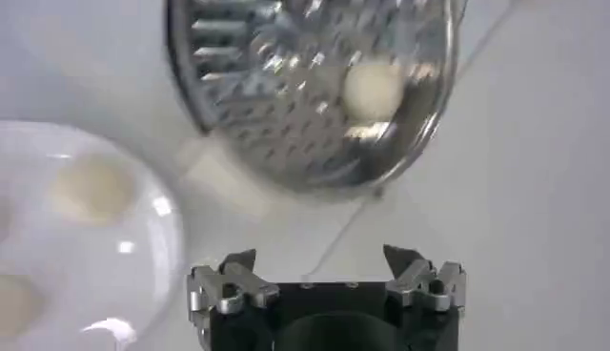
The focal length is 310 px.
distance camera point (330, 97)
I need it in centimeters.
about 35.8 cm
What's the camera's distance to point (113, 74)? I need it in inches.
about 14.9 in
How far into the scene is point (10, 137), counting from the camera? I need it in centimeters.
about 32.8 cm
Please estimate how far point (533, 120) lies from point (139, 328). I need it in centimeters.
about 92.0 cm
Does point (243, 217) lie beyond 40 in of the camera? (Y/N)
N
